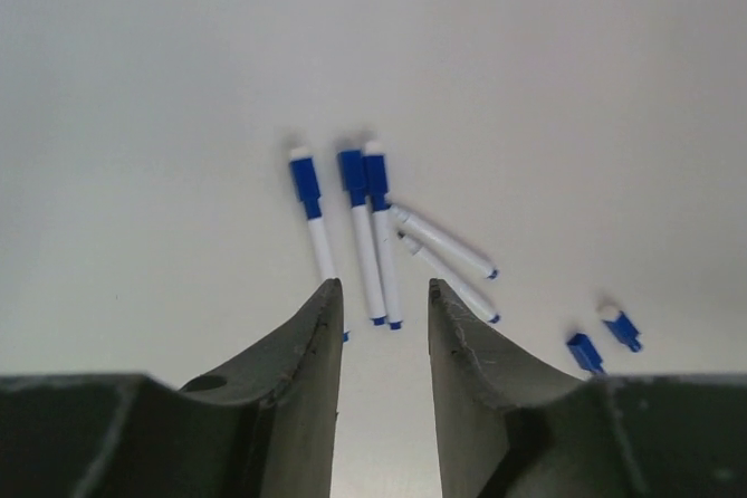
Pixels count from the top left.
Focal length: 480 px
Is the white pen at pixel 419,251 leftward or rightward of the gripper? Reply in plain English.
Should be right.
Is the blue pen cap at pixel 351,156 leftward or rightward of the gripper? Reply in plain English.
Should be left.
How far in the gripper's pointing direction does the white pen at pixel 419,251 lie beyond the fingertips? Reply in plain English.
98 millimetres along the approach axis.
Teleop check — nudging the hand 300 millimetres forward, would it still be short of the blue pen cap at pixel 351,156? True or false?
false
